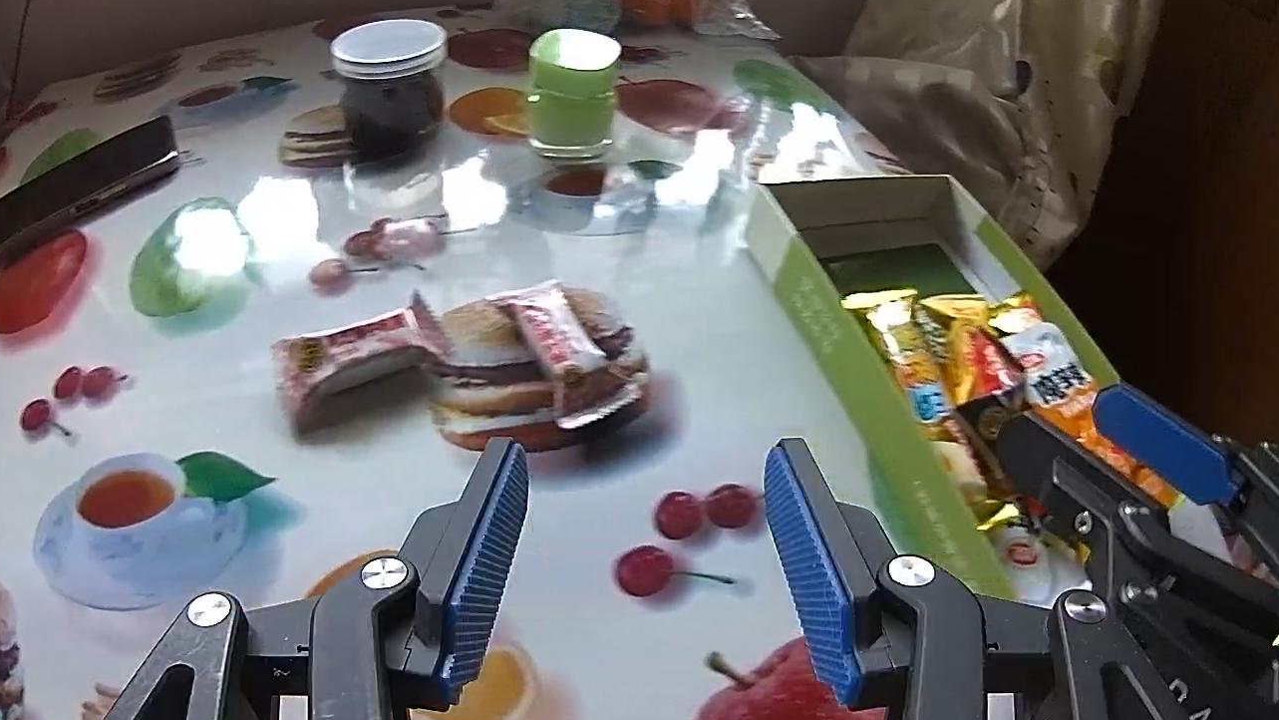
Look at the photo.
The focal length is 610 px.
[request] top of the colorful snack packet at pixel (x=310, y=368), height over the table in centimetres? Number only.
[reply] 1.9
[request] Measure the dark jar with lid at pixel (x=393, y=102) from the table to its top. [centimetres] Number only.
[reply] 5.8
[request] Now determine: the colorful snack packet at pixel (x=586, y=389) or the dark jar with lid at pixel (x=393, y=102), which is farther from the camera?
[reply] dark jar with lid
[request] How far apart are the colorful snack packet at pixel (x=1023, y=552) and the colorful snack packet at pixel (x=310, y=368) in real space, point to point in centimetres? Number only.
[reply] 30.1
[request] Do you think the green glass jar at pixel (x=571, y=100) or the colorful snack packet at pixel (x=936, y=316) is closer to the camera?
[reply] colorful snack packet
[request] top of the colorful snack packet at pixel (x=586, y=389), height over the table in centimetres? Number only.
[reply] 1.9
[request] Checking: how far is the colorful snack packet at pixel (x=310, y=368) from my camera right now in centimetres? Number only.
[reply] 21.3
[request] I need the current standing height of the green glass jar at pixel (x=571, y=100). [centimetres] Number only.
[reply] 6.3
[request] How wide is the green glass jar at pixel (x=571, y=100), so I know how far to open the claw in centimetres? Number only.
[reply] 5.0
